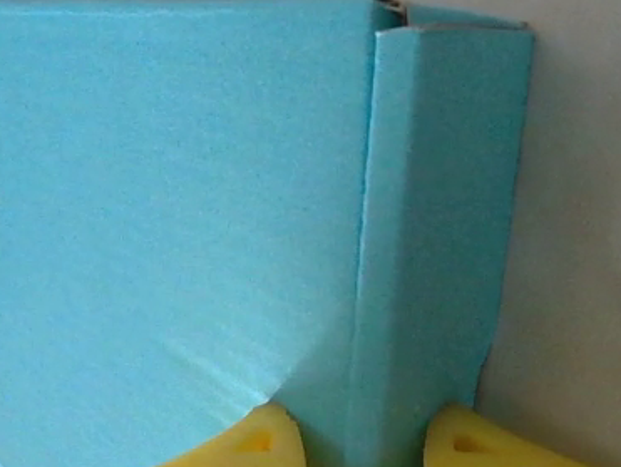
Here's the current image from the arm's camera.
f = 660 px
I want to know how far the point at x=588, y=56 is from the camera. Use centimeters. around 7.5 cm
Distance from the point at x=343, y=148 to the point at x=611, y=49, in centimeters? around 3.3 cm
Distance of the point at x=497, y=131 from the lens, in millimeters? around 80 mm
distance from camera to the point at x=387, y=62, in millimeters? around 65 mm
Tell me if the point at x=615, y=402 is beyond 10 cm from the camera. no
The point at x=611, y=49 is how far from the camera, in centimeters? around 7.2 cm
